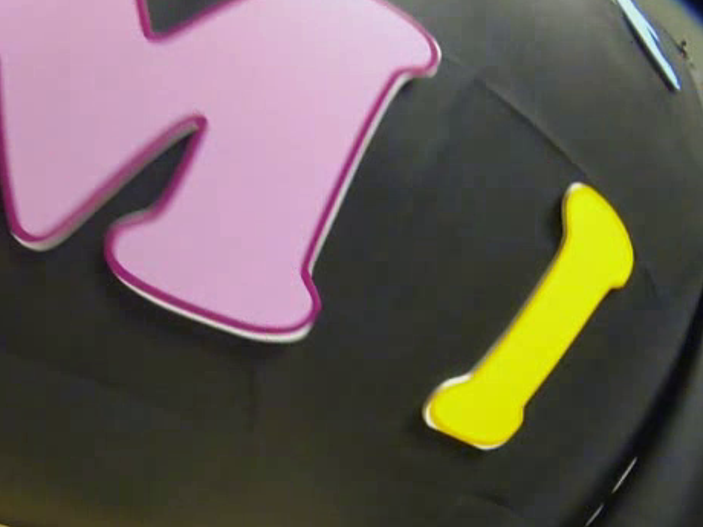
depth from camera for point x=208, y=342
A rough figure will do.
32 cm

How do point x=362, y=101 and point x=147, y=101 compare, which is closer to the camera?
point x=147, y=101

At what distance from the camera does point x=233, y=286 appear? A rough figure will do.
31 cm

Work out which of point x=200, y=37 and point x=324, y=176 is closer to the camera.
point x=200, y=37

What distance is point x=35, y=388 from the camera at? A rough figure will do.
28 cm

